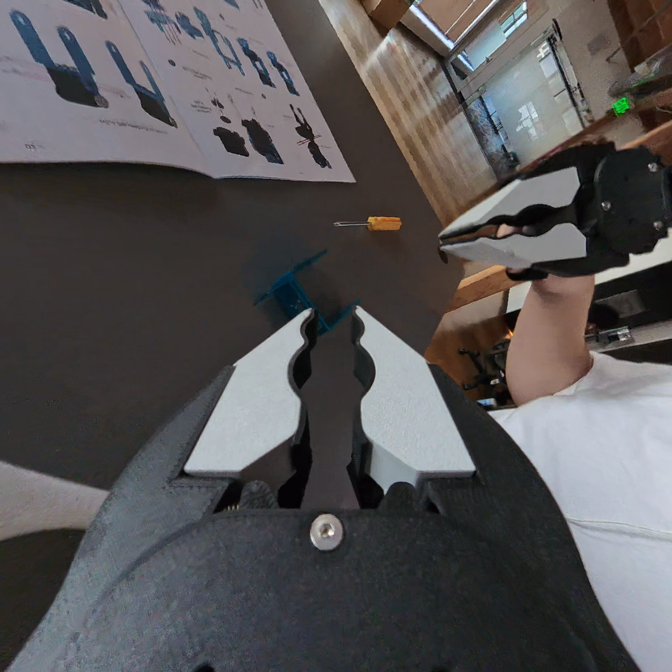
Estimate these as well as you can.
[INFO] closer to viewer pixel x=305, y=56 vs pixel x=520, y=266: Pixel x=520, y=266.
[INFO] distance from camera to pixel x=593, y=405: 10 inches.
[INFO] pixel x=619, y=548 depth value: 6 inches.
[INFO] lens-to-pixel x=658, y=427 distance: 8 inches.
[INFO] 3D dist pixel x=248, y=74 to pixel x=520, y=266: 13 inches.
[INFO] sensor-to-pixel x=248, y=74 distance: 11 inches.
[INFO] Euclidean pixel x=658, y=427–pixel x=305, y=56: 22 inches.
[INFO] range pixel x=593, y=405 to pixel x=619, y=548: 5 inches.
